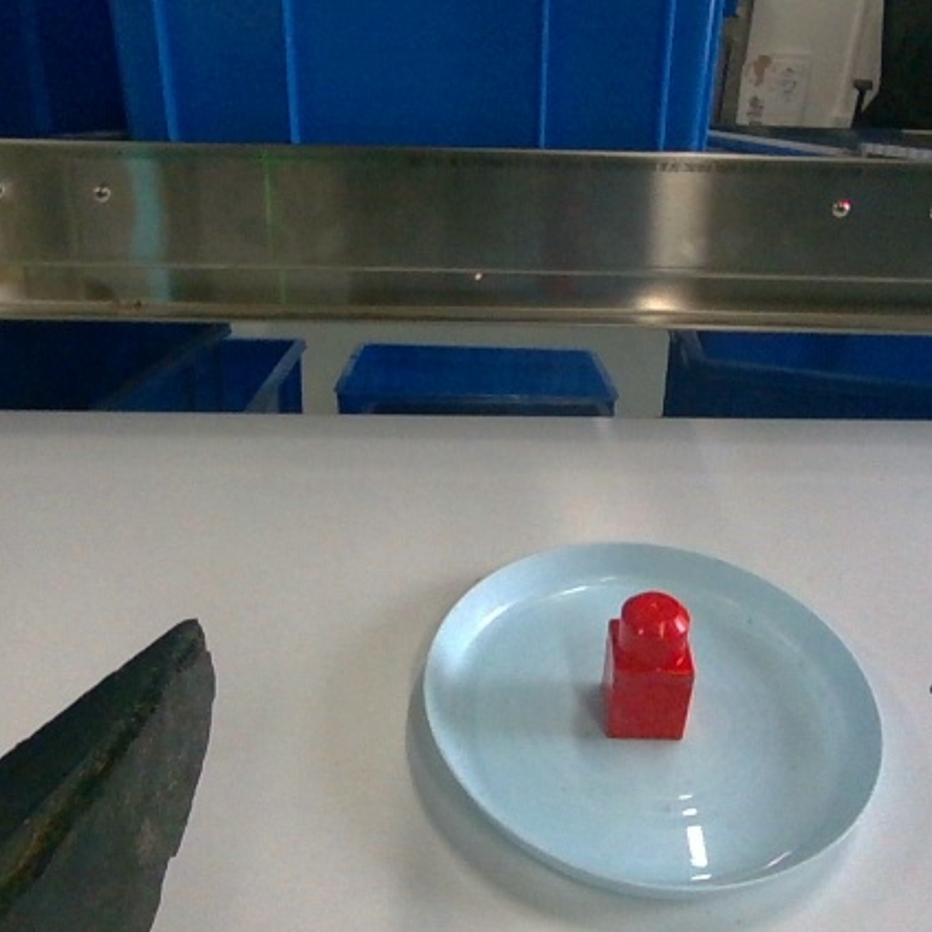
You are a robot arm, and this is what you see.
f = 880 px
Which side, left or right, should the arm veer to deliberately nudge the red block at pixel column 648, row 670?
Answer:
right
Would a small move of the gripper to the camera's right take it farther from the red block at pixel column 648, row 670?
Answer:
no
